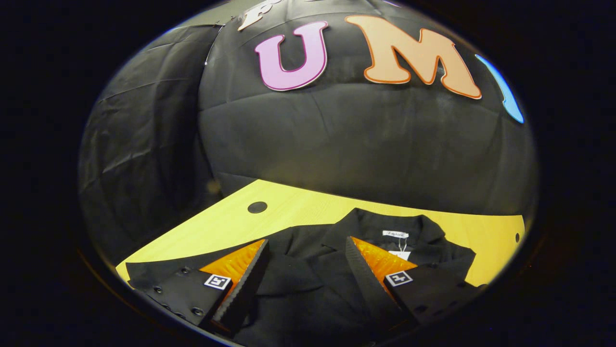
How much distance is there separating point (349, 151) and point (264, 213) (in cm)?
27.9

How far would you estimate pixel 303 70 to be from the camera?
12.88 inches

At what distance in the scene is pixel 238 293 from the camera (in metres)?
0.063

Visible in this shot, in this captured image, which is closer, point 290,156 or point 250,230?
point 250,230

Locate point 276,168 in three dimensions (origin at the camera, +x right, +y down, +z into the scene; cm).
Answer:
(-9.1, -7.5, 51.3)

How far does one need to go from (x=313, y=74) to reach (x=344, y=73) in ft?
0.280

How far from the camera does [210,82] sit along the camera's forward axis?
1.452 ft

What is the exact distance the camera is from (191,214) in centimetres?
77.7

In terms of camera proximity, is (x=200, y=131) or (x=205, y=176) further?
(x=205, y=176)

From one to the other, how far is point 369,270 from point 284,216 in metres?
0.280

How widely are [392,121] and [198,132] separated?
795 millimetres

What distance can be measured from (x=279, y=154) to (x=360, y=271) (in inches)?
17.59

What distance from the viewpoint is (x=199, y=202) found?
773mm

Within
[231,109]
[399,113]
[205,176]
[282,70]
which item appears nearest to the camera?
[399,113]

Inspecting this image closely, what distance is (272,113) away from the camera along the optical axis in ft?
1.397

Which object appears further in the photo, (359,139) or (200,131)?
(200,131)

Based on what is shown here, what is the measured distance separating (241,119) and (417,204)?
0.629 meters

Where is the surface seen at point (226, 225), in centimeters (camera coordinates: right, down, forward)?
(-17.6, 9.4, 32.0)

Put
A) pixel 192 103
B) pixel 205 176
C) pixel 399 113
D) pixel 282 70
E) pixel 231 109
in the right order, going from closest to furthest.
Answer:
1. pixel 399 113
2. pixel 282 70
3. pixel 231 109
4. pixel 192 103
5. pixel 205 176

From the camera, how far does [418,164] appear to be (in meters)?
0.316

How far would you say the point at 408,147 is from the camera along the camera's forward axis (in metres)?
0.314

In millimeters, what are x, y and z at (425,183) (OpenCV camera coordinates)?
(313, -15, 325)

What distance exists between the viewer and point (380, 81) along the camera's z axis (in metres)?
0.263
